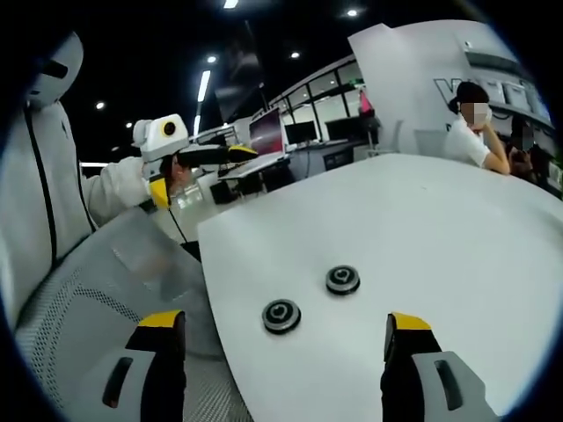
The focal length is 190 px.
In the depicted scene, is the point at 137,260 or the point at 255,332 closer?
the point at 255,332

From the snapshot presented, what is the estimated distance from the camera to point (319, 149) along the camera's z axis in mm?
2076

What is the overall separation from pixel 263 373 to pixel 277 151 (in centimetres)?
81.9

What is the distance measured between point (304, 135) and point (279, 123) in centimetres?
213.5

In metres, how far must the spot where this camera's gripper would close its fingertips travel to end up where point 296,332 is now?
0.079

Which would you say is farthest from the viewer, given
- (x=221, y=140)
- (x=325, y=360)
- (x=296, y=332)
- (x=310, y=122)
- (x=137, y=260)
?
(x=221, y=140)

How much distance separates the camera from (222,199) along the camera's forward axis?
3.834 metres

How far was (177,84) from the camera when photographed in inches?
87.14

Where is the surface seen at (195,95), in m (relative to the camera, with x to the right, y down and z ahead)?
(-1.850, -2.691, 2.898)

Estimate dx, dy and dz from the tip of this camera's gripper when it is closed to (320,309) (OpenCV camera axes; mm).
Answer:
(39, 40, 74)

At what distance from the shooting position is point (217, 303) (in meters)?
0.245

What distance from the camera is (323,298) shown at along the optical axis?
213mm

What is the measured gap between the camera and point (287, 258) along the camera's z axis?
1.012 ft

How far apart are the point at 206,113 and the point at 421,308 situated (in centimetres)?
533.2

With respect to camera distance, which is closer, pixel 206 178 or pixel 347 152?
pixel 347 152

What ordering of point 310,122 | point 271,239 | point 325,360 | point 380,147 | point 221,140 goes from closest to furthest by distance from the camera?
1. point 325,360
2. point 271,239
3. point 380,147
4. point 310,122
5. point 221,140

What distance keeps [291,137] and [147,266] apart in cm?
271.7

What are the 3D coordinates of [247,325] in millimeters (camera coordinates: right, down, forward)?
(-44, 125, 201)

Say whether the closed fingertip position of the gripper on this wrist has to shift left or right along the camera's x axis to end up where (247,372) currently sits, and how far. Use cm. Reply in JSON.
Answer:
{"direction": "left", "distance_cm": 4.1}

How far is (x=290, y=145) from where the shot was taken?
271.3 cm

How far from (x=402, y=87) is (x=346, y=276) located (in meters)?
2.351

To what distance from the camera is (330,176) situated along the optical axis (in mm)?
740

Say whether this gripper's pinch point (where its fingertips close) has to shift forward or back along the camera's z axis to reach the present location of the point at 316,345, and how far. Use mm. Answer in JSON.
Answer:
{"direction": "forward", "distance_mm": 32}

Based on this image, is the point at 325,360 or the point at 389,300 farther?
the point at 389,300

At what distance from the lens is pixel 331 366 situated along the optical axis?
132 mm

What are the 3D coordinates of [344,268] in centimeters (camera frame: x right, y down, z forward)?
(7.7, 5.8, 22.4)

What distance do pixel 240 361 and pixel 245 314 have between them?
70 mm
